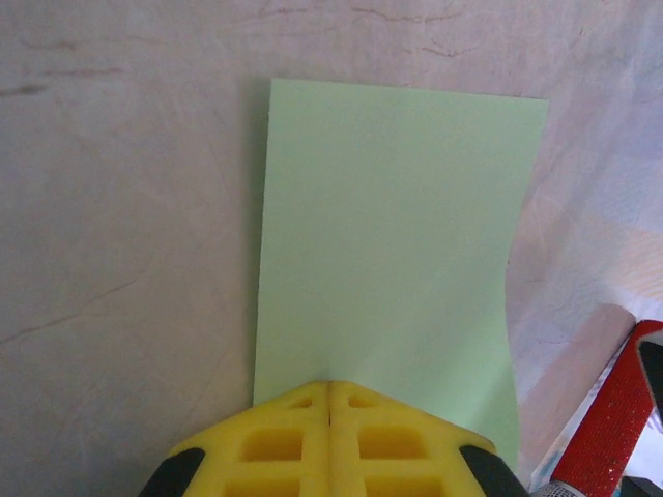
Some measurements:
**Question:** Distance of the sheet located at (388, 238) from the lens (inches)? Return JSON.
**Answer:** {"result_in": 3}

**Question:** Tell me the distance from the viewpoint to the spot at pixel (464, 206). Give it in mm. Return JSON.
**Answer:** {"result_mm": 105}

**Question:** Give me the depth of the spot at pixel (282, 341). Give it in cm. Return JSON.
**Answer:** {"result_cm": 8}

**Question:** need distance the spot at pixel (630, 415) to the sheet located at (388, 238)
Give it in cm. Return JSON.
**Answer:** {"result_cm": 37}

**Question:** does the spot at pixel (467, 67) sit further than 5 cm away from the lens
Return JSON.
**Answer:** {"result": true}

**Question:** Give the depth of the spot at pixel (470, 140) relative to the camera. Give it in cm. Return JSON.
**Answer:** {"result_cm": 10}

